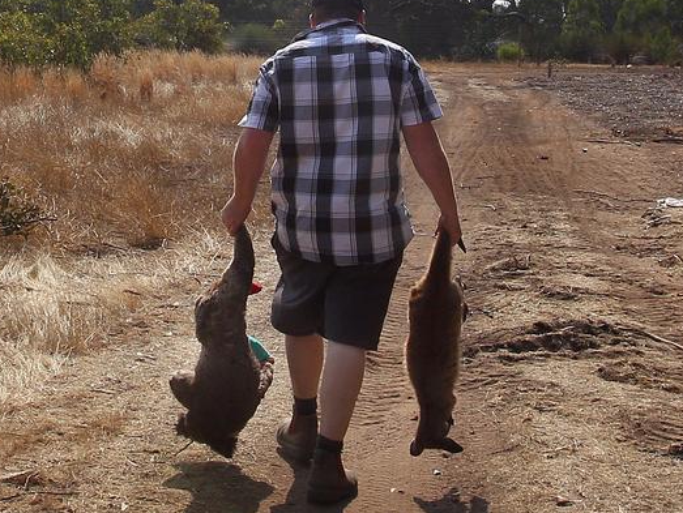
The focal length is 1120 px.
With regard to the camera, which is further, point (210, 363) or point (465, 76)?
point (465, 76)

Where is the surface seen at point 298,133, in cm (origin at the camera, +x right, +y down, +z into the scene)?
(-16, -46, 421)

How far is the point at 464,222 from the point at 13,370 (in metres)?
5.42

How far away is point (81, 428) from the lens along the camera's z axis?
5.01 metres

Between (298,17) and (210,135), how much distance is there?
3146cm

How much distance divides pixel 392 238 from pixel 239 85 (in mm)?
16686

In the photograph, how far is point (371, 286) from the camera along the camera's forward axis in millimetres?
4311

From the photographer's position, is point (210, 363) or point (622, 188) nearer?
point (210, 363)

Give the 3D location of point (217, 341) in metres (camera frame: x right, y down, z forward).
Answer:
(-0.51, 0.35, 4.59)

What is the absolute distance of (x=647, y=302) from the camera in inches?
286

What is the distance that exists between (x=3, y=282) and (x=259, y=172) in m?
3.73

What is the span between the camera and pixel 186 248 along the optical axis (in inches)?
349

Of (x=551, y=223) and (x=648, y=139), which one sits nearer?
(x=551, y=223)

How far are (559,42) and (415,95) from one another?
1768 inches

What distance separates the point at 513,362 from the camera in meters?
6.05

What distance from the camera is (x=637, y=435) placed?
4.91 m

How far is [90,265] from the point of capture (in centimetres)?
818

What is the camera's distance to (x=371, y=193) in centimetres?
422

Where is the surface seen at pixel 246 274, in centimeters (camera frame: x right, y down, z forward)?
(-39, 7, 459)

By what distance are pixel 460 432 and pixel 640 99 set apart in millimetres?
19265

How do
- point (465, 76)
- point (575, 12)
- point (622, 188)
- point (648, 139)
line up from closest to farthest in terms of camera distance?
point (622, 188)
point (648, 139)
point (465, 76)
point (575, 12)

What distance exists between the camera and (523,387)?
5.61 metres

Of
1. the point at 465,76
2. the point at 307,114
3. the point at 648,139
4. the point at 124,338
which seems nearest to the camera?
the point at 307,114
